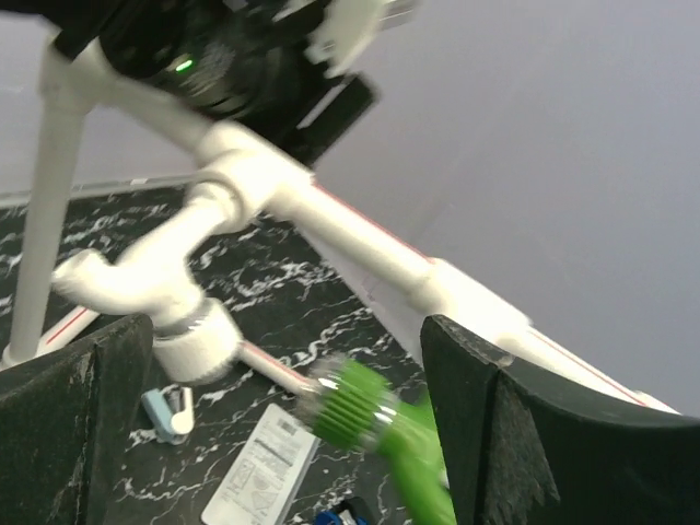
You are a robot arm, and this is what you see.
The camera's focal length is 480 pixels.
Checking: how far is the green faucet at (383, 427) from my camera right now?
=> 20.8 cm.
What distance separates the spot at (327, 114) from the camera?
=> 30.5 cm.
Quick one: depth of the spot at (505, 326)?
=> 27.5 cm.
